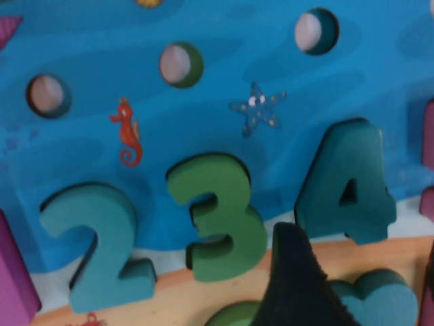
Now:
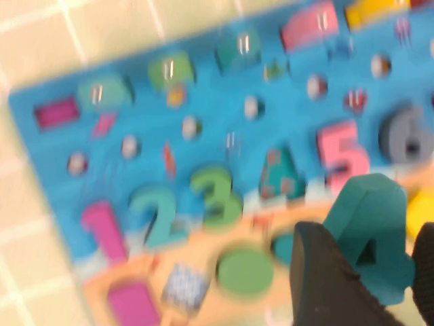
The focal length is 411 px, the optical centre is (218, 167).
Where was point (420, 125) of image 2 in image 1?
out of view
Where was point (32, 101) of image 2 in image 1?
out of view
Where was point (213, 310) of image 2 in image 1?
out of view
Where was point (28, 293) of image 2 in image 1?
out of view
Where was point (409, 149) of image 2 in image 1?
out of view
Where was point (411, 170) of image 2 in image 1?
out of view
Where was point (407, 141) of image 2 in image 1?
out of view
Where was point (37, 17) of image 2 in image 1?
out of view
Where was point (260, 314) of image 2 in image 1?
out of view
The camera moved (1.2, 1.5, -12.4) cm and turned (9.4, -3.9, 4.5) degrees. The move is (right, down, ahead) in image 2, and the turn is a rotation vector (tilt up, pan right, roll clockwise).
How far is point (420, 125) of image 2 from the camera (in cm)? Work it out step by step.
Match in image 1: out of view, so can't triangulate
Estimated depth ≈ 24.5 cm
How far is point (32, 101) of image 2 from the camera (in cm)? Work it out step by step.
Match in image 1: out of view, so can't triangulate
Estimated depth ≈ 24.3 cm
